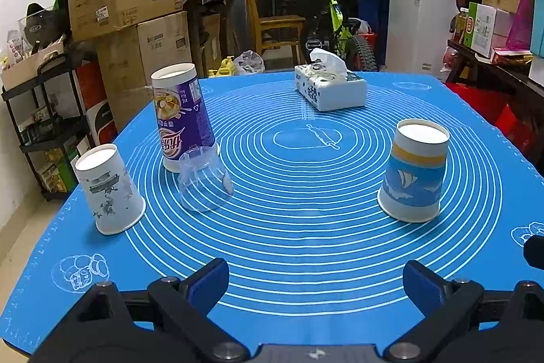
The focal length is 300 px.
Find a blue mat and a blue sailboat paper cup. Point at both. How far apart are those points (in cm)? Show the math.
Blue mat: pixel (317, 250), depth ≈ 25.9 cm
Blue sailboat paper cup: pixel (413, 169), depth ≈ 25.7 cm
Difference in the image plane ≈ 11.1 cm
Depth difference = 25.9 - 25.7 = 0.2 cm
Straight-line distance = sqrt(difference in the image plane^2 + depth difference^2) = sqrt(11.1^2 + 0.2^2) = 11.1 cm
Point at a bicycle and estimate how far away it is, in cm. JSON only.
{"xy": [341, 24], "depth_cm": 121.9}
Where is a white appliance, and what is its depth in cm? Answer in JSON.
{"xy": [421, 21], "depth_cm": 132.8}
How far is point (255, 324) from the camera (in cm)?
20.1
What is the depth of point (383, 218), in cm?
29.0
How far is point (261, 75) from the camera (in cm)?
66.6
